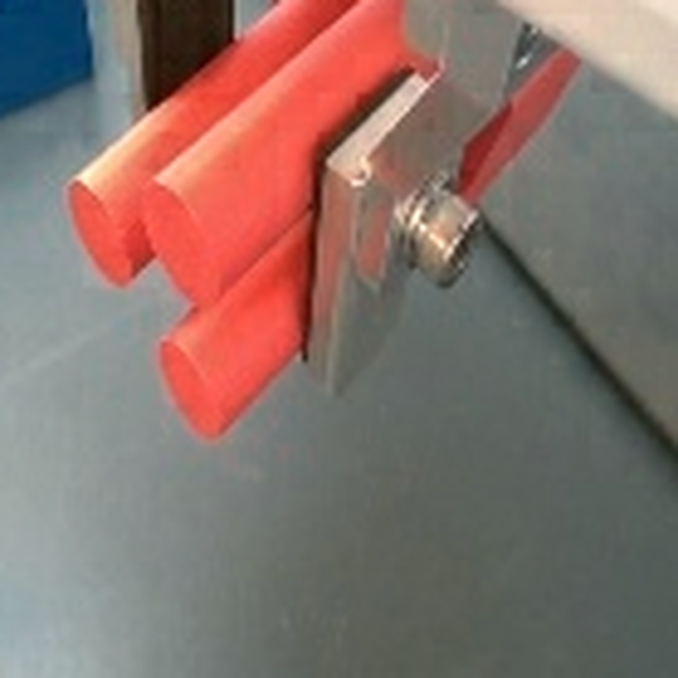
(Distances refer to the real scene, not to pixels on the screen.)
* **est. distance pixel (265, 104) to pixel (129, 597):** 165 mm
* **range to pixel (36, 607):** 234 mm
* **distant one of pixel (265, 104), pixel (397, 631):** pixel (397, 631)
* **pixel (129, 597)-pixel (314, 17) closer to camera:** pixel (314, 17)
